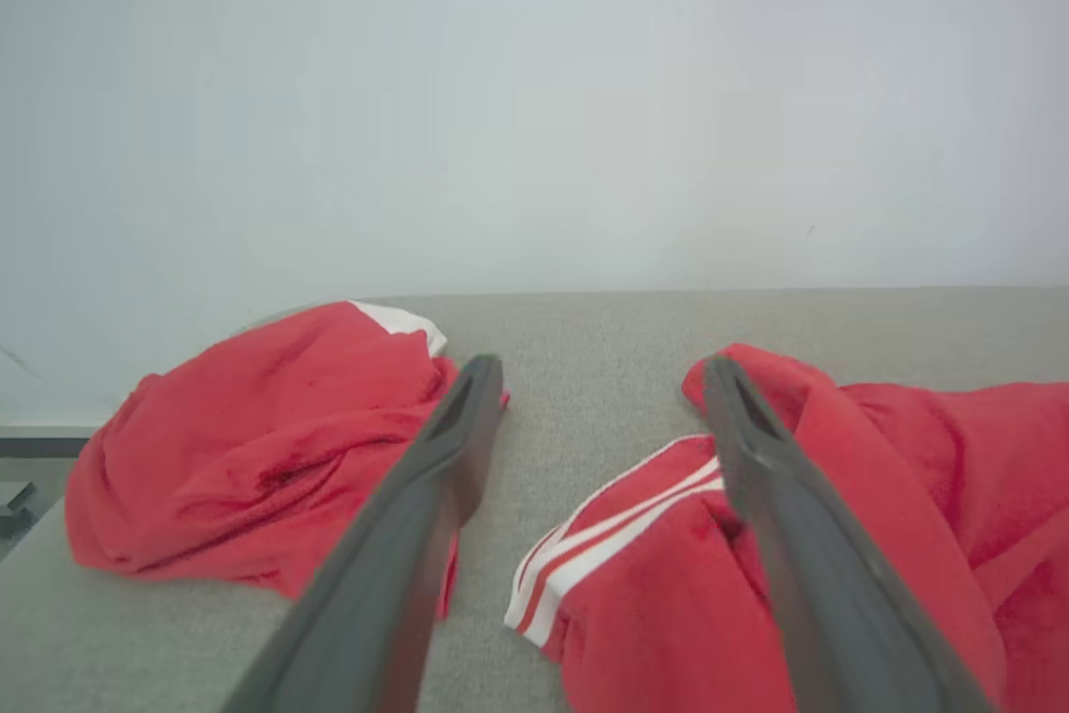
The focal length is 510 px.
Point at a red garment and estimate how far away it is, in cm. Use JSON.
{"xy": [230, 469], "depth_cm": 21.0}
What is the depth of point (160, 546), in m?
0.201
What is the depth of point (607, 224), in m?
0.596
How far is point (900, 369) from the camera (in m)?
0.333
